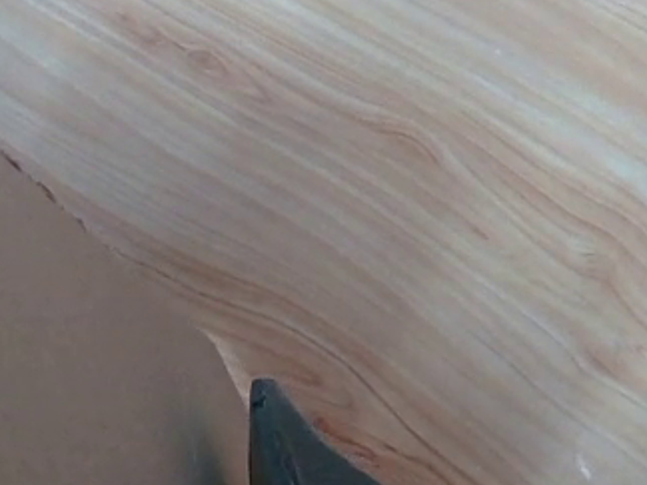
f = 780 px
Q1. From where this photo was taken, how far away is pixel <226, 326>?
A1. 0.217 m

Q2. At what distance from the camera does pixel <428, 50> appear?
A2. 0.227 m

Q3. Depth estimate for pixel <622, 212>, please.
A3. 0.218 m

Q4. Please tell me the depth of pixel <528, 362> as seen from the camera.
A4. 0.213 m

